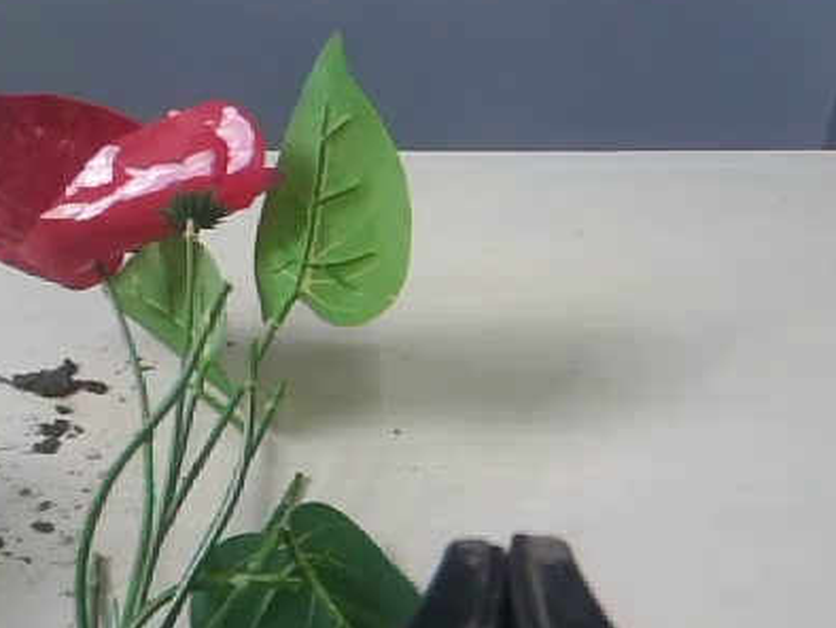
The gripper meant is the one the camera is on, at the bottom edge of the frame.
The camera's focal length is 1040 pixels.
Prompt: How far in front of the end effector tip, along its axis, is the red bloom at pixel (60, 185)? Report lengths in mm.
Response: About 320 mm

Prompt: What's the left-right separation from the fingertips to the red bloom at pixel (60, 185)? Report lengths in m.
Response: Left: 0.178 m

